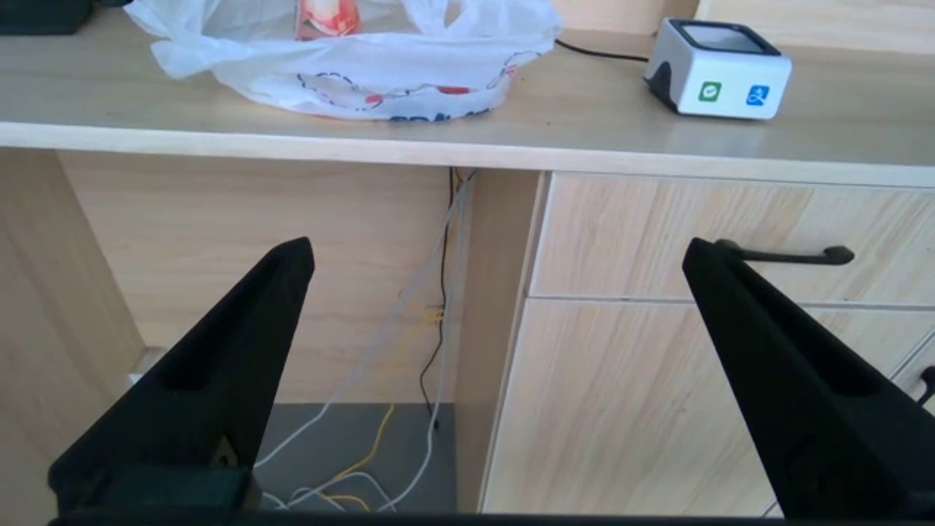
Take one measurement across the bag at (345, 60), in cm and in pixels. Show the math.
Physical size ≈ 29.0 cm
Opposite edges: (155, 60), (532, 60)
Size in pixels = 532 - 155 = 377 px
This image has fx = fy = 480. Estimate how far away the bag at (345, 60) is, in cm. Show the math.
Depth = focal length · physical size / size in pixels = 480 · 29.0 / 377 = 36.9 cm
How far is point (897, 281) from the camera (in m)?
0.476
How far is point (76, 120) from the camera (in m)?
0.343
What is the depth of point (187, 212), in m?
0.912
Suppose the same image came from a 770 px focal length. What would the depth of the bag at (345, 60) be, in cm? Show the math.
Depth = focal length · physical size / size in pixels = 770 · 29.0 / 377 = 59.2 cm
